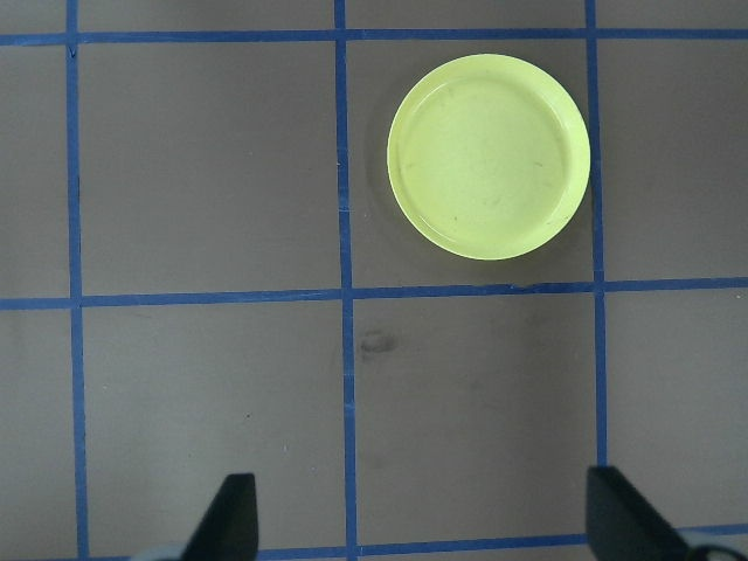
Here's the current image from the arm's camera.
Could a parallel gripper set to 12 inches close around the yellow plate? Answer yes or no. yes
